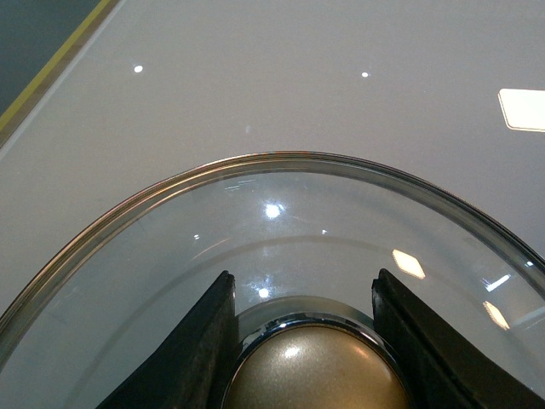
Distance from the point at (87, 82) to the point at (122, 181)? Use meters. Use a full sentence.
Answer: The point at (122, 181) and the point at (87, 82) sit about 0.129m from each other.
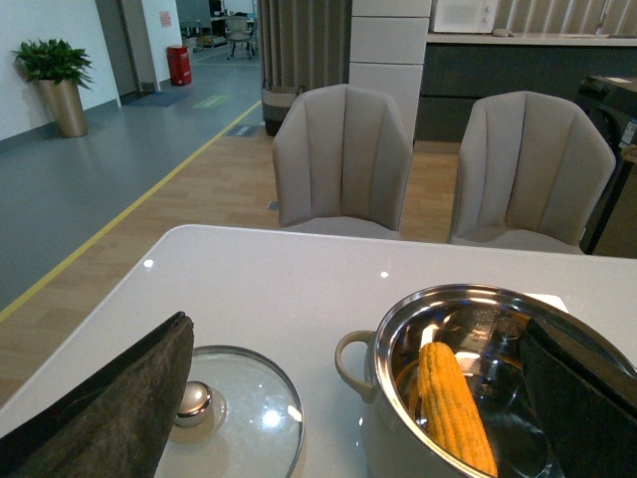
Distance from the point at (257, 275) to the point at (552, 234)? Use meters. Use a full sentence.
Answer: The point at (552, 234) and the point at (257, 275) sit about 1.213m from each other.
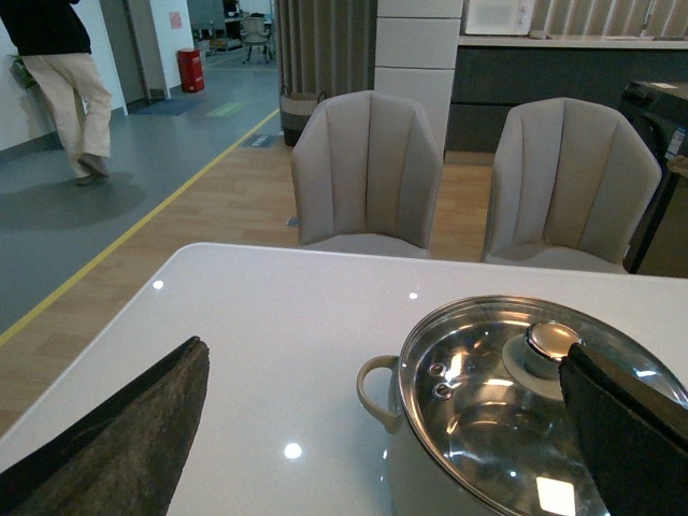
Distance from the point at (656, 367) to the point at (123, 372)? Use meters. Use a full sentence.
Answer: The point at (123, 372) and the point at (656, 367) sit about 0.606m from each other.
